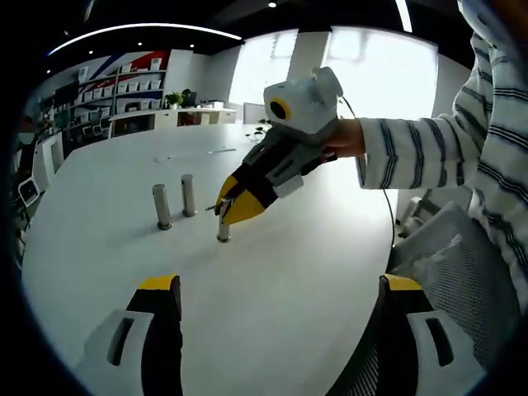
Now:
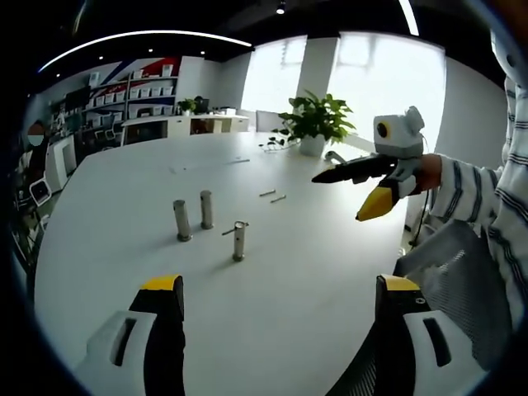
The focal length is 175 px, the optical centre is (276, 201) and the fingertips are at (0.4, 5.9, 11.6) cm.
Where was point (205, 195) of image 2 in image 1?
[186, 180]
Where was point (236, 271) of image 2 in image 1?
[221, 256]
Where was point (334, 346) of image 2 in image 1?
[331, 341]
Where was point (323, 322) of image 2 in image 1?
[317, 315]
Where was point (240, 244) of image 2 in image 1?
[225, 226]
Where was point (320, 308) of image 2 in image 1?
[313, 298]
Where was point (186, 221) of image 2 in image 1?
[166, 207]
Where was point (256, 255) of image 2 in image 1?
[241, 240]
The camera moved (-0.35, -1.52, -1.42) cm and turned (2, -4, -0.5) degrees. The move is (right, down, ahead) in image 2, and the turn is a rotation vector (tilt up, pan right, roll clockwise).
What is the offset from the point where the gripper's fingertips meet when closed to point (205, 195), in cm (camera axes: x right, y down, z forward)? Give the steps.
In image 1: (186, 180)
Lens distortion: small
Corrected for the turn = (186, 180) rotated by (-2, 4, 0.5) degrees = (201, 186)
Disparity in y = 186 - 195 = -9 px, too small to triangulate
Depth ≈ 25.6 cm
Right of the camera ≈ -11.1 cm
Down from the camera ≈ -0.9 cm
From the fingertips = (right, down, depth) - fingertips = (-11.1, -0.9, 25.6) - (0.4, 5.9, 11.6) = (-11.5, -6.8, 14.0) cm
If I closed now, would that point be between the fingertips? no
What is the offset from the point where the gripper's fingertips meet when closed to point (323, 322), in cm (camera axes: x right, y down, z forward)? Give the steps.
In image 1: (317, 315)
Lens distortion: too large to triangulate
Depth ≈ 17.1 cm
Right of the camera ≈ 5.8 cm
Down from the camera ≈ 14.8 cm
From the fingertips = (right, down, depth) - fingertips = (5.8, 14.8, 17.1) - (0.4, 5.9, 11.6) = (5.4, 8.9, 5.5) cm
If I closed now, would that point be between the fingertips? no
